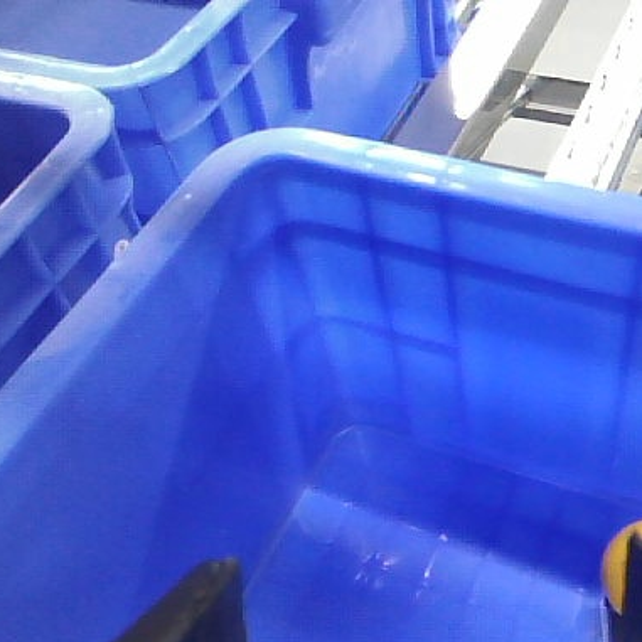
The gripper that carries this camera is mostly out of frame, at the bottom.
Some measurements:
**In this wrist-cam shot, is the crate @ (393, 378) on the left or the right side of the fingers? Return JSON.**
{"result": "left"}

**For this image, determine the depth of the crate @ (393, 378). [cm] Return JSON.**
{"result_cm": 34.4}

